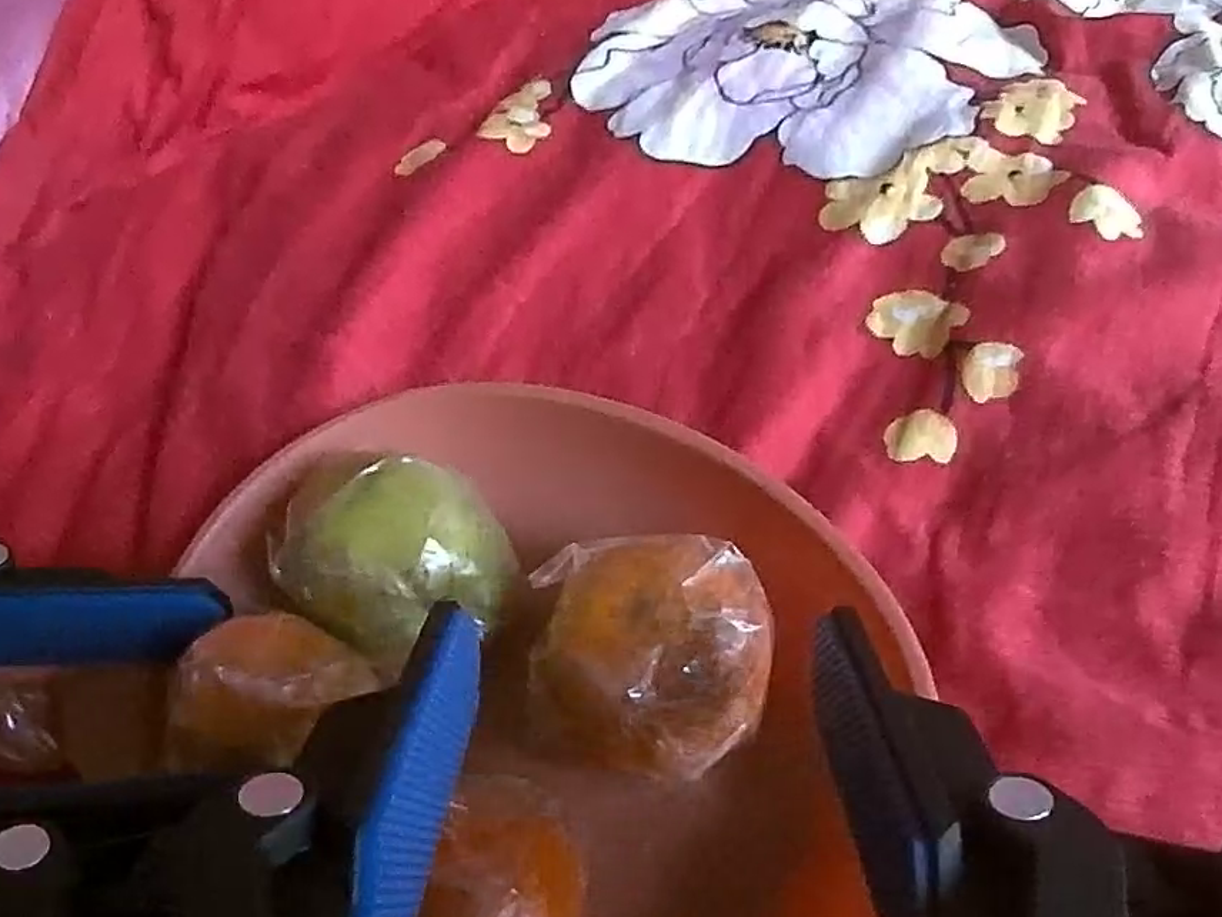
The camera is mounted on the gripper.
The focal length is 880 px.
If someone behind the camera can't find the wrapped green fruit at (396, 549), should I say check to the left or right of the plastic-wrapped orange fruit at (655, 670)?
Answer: left
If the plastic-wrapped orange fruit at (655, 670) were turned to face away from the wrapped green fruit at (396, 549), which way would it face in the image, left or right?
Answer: right
